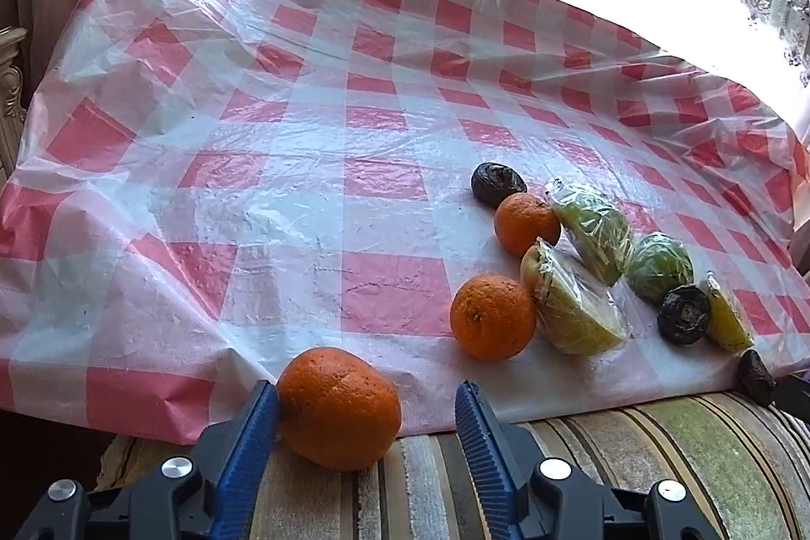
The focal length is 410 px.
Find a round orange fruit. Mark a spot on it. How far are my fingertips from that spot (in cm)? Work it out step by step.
Where the fingertips would meet: pixel (368, 396), depth ≈ 13.1 cm
Round orange fruit: pixel (339, 410), depth ≈ 12.1 cm
Forward = object depth - fingertip depth = 12.1 - 13.1 = -1.0 cm
Right of the fingertips ≈ -0.9 cm
Down from the fingertips ≈ 0.2 cm
Distance = sqrt(forward^2 + right^2 + down^2) = sqrt((-1.0)^2 + (-0.9)^2 + 0.2^2) = 1.4 cm
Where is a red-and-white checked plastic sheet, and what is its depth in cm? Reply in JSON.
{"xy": [254, 144], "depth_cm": 29.8}
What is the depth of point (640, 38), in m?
0.533
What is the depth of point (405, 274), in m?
0.215
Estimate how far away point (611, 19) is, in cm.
58.0
